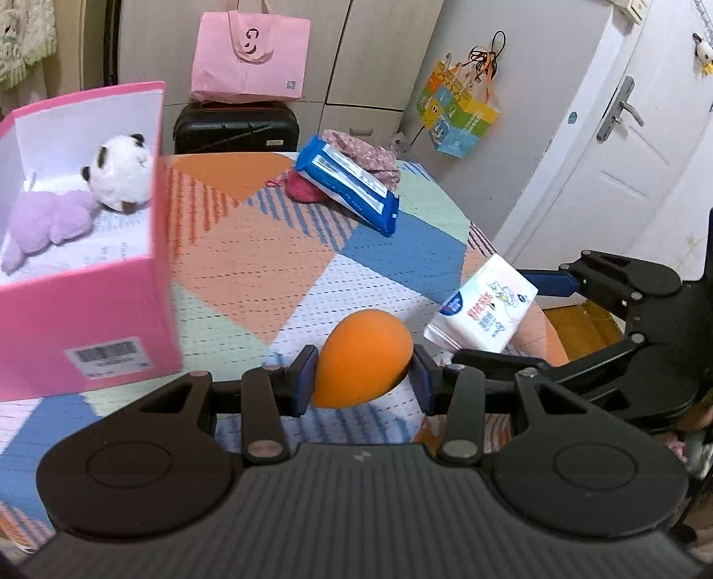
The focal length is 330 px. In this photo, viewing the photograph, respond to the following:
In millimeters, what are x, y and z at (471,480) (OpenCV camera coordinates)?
(21, 38, 51)

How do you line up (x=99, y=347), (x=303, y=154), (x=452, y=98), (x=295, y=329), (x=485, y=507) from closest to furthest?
(x=485, y=507) < (x=99, y=347) < (x=295, y=329) < (x=303, y=154) < (x=452, y=98)

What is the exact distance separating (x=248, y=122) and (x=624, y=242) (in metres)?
1.540

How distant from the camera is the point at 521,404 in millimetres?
78

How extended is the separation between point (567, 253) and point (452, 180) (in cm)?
52.8

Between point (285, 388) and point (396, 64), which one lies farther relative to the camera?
point (396, 64)

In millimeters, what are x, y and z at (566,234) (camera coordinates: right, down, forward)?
(700, -138, 968)

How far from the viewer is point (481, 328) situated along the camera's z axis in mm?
177

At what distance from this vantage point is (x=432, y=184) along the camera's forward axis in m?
0.474

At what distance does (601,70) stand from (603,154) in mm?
281

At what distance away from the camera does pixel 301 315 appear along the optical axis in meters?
0.255

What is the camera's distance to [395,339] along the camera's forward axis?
0.443 ft

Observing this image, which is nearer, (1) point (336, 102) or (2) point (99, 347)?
(2) point (99, 347)

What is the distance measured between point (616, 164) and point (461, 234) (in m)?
0.826

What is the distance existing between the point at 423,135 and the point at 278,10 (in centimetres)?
67.3

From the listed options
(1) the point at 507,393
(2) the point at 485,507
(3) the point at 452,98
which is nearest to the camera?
(2) the point at 485,507

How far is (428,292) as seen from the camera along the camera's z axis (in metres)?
0.309

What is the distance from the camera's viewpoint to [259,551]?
0.035m

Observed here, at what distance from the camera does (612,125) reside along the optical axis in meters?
0.642

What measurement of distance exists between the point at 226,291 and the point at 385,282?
0.141 m

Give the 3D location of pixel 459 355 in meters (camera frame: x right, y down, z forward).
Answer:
(0.053, 0.042, 0.167)

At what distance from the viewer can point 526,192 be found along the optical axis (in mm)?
780

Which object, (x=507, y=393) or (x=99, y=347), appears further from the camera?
(x=99, y=347)
